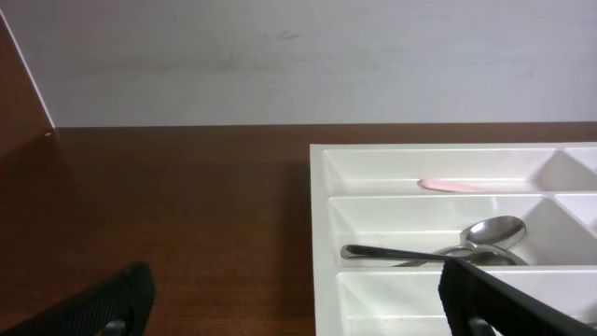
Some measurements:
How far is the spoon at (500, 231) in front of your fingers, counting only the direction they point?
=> Still 7.9 inches.
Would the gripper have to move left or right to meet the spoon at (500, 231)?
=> The answer is right.
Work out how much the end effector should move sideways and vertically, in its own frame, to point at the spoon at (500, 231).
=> It's 8.8 inches right and 5.4 inches down in the gripper's frame.
